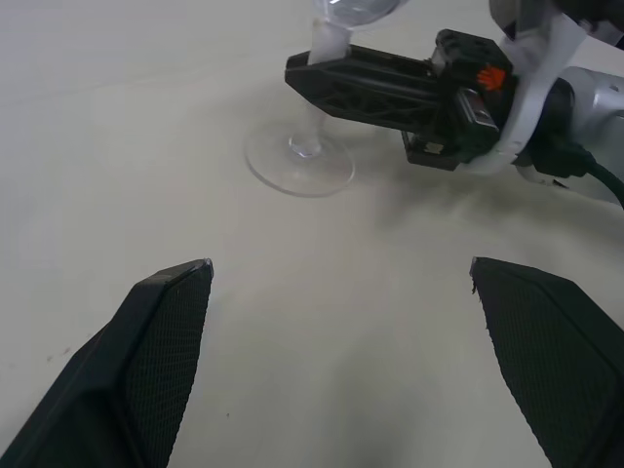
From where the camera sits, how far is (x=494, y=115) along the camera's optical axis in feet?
0.604

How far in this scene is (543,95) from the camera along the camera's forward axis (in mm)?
176

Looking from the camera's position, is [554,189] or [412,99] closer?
[412,99]

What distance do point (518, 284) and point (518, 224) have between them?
180 mm

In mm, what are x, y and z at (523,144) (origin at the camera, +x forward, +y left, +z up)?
(188, -105, 45)

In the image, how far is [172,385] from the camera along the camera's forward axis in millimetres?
73

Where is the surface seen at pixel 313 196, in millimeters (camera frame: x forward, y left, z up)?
(219, -2, 23)

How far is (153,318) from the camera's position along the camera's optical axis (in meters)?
0.068

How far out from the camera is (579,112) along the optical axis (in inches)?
7.68

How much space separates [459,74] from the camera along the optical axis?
0.574 feet

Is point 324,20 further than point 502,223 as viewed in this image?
No

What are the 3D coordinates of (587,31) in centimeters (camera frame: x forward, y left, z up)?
(15.8, -11.6, 8.6)

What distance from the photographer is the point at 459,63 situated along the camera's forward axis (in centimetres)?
17.3

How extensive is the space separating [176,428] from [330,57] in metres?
0.161

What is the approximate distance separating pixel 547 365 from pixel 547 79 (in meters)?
0.153

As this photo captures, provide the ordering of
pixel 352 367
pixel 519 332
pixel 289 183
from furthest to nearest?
pixel 289 183 > pixel 352 367 > pixel 519 332

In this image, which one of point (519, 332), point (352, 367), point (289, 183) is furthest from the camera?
point (289, 183)

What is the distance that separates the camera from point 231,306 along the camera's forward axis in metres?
0.157

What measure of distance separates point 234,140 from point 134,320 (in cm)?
18.5

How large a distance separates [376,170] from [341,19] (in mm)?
98

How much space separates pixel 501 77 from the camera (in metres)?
0.176

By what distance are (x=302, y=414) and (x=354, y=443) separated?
0.86 inches

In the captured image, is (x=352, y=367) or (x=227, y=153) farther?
(x=227, y=153)
